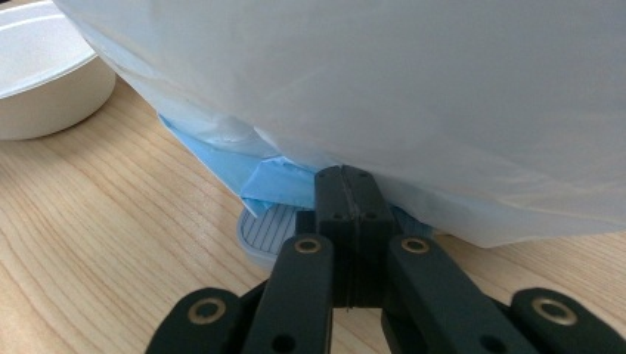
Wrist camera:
Input: What is the depth value of the surface at (46, 49)? Use mm. No need to be exact. Answer in JSON.
Output: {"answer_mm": 249}
Input: Work out how much farther the surface at (42, 139) lies from the camera than the surface at (356, 289) does. Use mm. No need to be exact. Answer in JSON.
Output: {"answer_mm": 118}
Input: The surface at (42, 139) from the surface at (250, 245), distance? Use mm. No need to be exact. Answer in JSON.
Output: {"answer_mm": 179}
Input: How far is the surface at (194, 242) away from the surface at (46, 49)? Use mm. No need to be exact. Answer in JSON.
Output: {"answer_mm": 228}
